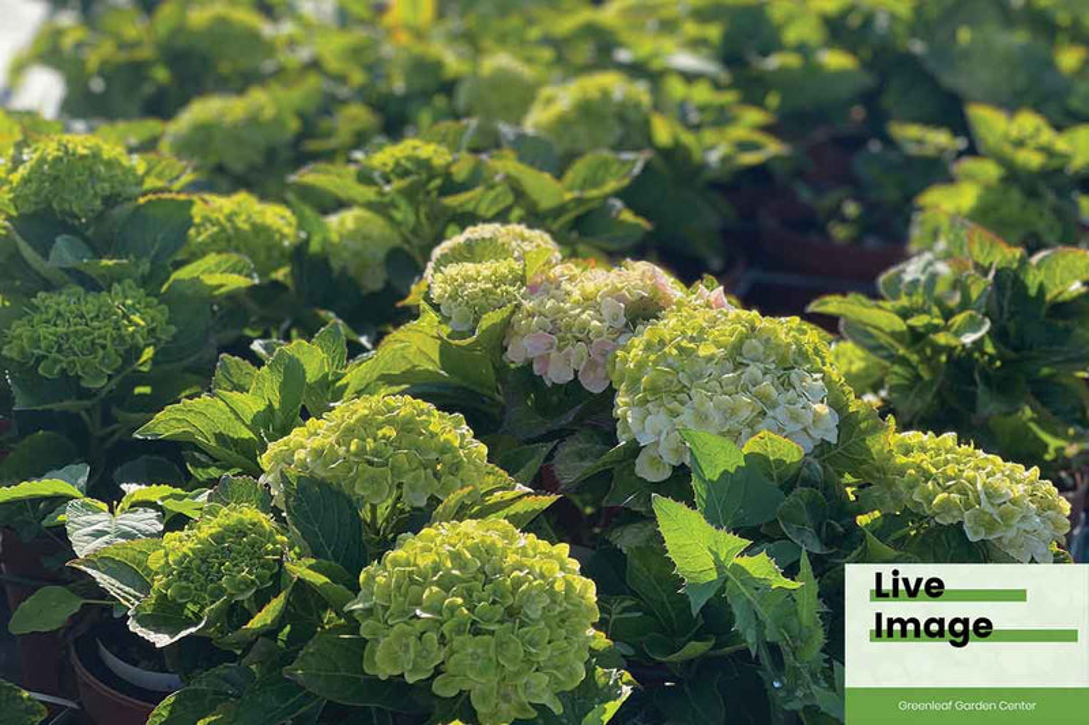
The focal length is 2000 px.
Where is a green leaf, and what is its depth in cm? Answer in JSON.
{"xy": [349, 675], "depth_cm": 130.1}
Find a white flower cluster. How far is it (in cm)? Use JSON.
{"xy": [719, 384], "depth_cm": 141.6}
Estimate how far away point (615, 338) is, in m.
1.50
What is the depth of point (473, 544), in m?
1.29
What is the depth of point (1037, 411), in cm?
180.4
